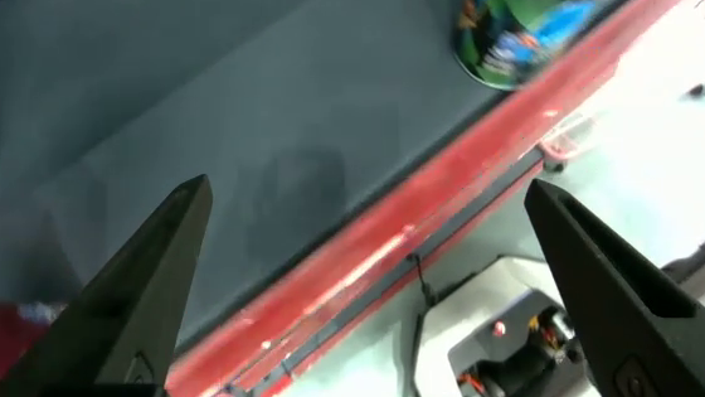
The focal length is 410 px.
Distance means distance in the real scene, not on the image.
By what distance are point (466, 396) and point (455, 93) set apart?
847 millimetres

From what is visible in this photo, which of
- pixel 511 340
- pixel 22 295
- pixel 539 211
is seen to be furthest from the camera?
pixel 511 340

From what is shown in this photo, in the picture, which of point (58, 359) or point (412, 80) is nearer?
point (58, 359)

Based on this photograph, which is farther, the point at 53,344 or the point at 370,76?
the point at 370,76

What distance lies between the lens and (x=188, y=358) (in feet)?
0.720

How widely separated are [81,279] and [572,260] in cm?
25.2

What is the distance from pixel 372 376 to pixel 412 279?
0.272m

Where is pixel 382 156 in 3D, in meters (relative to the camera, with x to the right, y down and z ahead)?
(0.018, -0.025, 0.250)

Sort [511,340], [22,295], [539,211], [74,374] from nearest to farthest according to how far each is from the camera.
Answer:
[74,374] → [539,211] → [22,295] → [511,340]

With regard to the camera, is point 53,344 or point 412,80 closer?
point 53,344

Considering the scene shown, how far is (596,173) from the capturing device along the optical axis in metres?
1.200

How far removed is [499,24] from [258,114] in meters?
0.148

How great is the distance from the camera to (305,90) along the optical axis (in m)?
0.266

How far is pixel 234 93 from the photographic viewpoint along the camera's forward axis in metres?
0.267

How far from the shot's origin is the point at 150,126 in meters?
0.262

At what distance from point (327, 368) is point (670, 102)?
126.8cm

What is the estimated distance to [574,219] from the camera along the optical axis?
10.5 cm

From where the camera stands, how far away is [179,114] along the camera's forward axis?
0.867 ft

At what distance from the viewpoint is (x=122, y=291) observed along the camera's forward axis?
0.082 metres

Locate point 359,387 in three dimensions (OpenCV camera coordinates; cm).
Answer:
(1.9, 48.7, 104.7)

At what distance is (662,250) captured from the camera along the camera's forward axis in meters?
1.138

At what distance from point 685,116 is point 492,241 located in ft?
2.395

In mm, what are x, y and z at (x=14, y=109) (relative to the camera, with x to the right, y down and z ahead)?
(-227, -60, 270)
